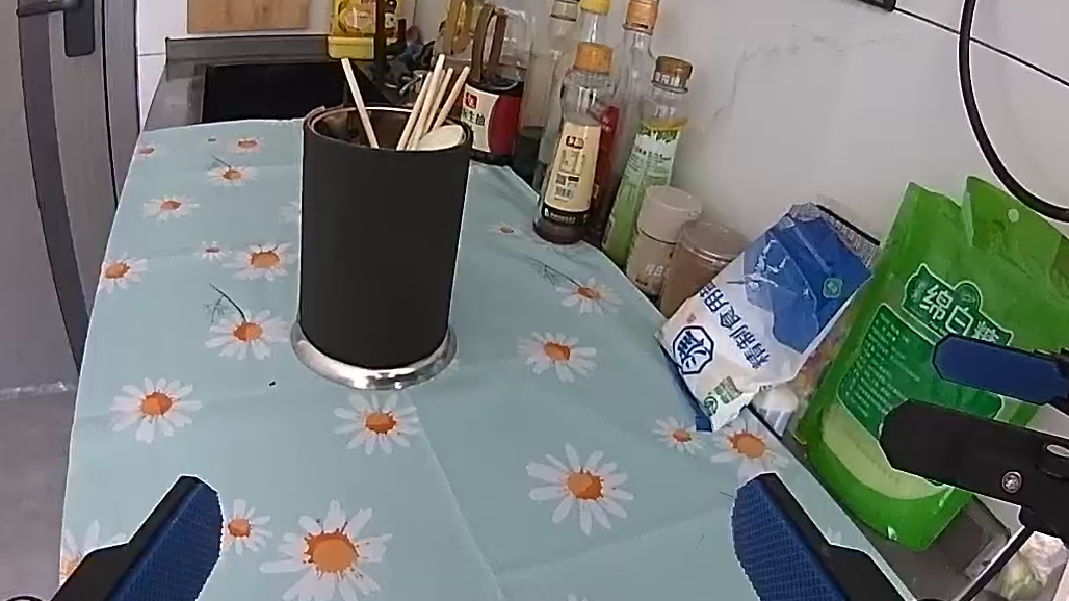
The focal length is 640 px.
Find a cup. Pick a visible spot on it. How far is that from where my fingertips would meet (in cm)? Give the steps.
Where the fingertips would meet: at (481, 472), depth ≈ 13.1 cm
Cup: at (376, 212), depth ≈ 36.6 cm
Forward = object depth - fingertip depth = 36.6 - 13.1 = 23.5 cm
Right of the fingertips ≈ -6.1 cm
Down from the fingertips ≈ -8.8 cm
Distance = √(forward² + right² + down²) = √(23.5² + (-6.1)² + (-8.8)²) = 25.8 cm
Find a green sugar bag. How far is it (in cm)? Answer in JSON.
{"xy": [984, 268], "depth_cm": 30.0}
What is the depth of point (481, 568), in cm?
31.7
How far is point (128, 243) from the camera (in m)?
0.531
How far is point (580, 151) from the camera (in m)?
0.596
